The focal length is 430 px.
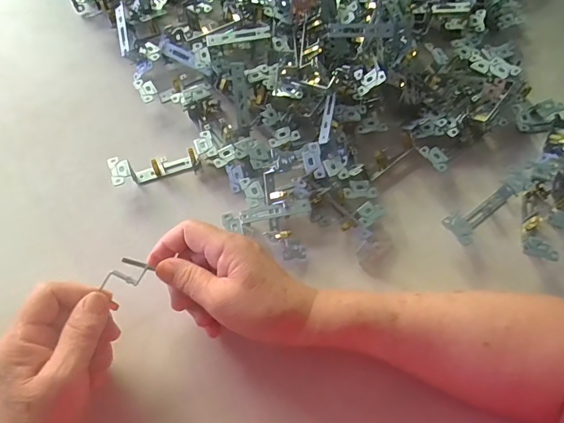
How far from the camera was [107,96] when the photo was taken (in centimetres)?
48.8

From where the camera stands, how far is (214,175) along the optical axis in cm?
45.6

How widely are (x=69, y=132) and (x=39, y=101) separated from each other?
60 mm

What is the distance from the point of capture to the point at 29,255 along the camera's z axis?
0.41 metres

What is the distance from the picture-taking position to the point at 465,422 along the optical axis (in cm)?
35.3

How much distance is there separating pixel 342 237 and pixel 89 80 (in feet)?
1.12

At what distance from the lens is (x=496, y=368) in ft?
1.05

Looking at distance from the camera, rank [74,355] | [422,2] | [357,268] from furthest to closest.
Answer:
[422,2]
[357,268]
[74,355]

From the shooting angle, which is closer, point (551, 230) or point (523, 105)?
point (551, 230)

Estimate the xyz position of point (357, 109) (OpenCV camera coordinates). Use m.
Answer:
(0.080, -0.108, 0.454)

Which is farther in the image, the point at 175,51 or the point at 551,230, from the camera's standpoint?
the point at 175,51

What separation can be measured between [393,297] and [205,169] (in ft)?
0.76

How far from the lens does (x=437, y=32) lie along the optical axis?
1.762ft

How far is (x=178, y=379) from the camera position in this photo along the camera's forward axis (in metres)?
0.36

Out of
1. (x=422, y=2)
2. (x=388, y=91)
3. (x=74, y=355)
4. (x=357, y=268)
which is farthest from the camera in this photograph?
(x=422, y=2)

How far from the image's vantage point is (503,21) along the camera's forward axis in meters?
0.53

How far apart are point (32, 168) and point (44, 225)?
0.230 ft

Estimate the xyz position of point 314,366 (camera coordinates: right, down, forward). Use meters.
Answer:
(0.028, 0.133, 0.371)

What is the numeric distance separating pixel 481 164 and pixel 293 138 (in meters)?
0.21

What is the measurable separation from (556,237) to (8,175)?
0.56 metres

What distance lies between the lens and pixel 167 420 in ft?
1.14

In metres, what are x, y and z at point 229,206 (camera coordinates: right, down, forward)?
(-0.053, -0.005, 0.437)

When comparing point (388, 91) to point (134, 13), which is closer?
point (388, 91)
